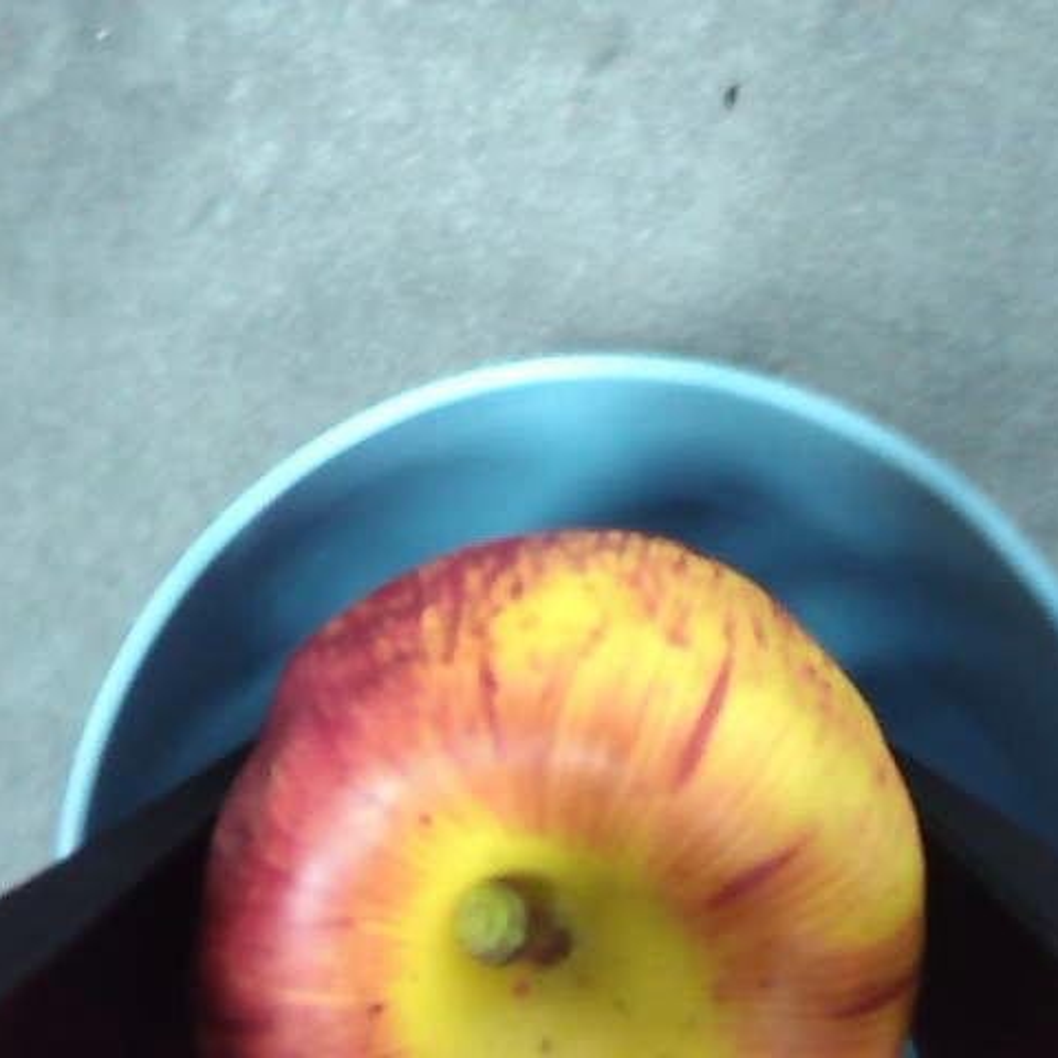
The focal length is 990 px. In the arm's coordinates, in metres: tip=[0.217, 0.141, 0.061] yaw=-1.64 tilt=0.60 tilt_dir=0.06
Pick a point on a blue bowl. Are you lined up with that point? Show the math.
Blue bowl: at (609, 441)
Spot straight below the gripper: (567, 764)
Gap right in the image ~ 0.005 m
Gap up in the image ~ 0.041 m
Image right, in the arm's axes = (cos(yaw), sin(yaw)) = (cos(-1.64), sin(-1.64)) = (-0.069, -0.998)
Image up, in the arm's axes = (-sin(yaw), cos(yaw)) = (0.998, -0.069)
Move = gap right * image right + gap up * image up = 0.005 * (-0.069, -0.998) + 0.041 * (0.998, -0.069) = (0.041, -0.008) m
Target = tip + move = (0.217, 0.141) + (0.041, -0.008) = (0.258, 0.133) m
Distance to move = sqrt(0.041**2 + (-0.008)**2) = 0.042 m
Lined up (within 0.02 m)? 0.042 >= 0.02, so no
